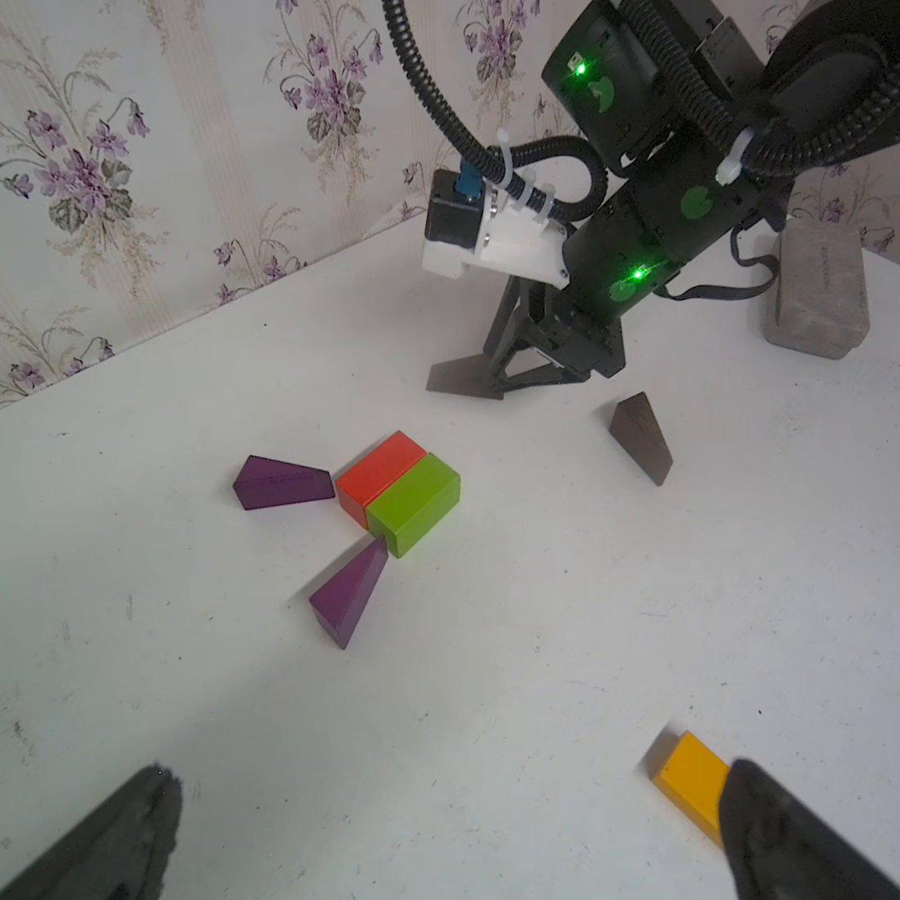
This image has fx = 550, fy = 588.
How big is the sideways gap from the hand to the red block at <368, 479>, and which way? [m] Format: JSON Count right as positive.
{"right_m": -0.053}
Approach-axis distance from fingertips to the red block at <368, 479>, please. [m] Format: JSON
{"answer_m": 0.263}
